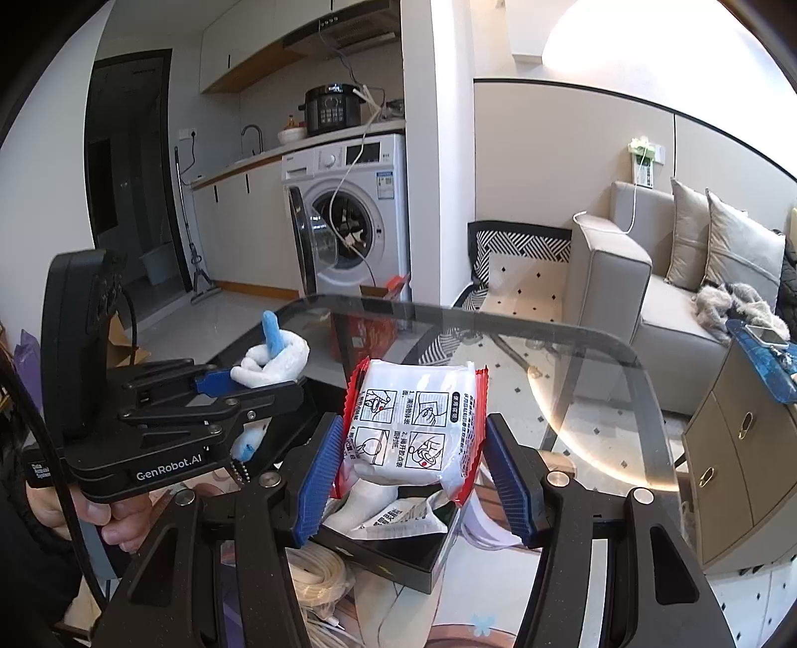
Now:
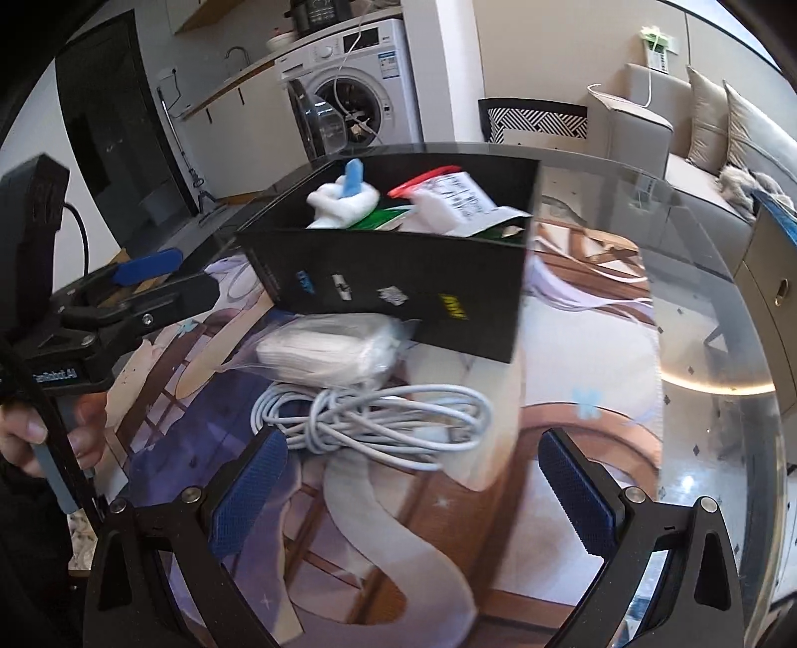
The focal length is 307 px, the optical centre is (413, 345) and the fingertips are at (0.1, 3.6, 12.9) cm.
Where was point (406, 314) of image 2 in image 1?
[352, 559]
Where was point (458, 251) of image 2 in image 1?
[380, 556]
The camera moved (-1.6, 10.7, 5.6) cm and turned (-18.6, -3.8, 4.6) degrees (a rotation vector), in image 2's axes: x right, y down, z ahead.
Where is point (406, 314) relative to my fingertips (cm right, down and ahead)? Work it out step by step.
Match in image 1: (352, 559)
Lens distortion: too large to triangulate
Depth ≈ 16.3 cm
Right of the camera = (x - centre x) * depth / focal length = (406 - 413) * 16.3 / 307 = -0.4 cm
Down from the camera = (y - centre y) * depth / focal length = (314 - 345) * 16.3 / 307 = -1.6 cm
From the fingertips = (right, down, depth) - fingertips = (-0.4, -1.6, 16.3) - (0.1, 3.6, 12.9) = (-0.5, -5.2, 3.4) cm
Between the fingers? no
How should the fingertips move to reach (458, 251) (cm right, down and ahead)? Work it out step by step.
Match in image 1: (380, 556)
Lens distortion: too large to triangulate
Depth ≈ 11.8 cm
Right of the camera ≈ 1.8 cm
Down from the camera ≈ -3.8 cm
From the fingertips = (right, down, depth) - fingertips = (1.8, -3.8, 11.8) - (0.1, 3.6, 12.9) = (1.7, -7.4, -1.1) cm
Between the fingers? no
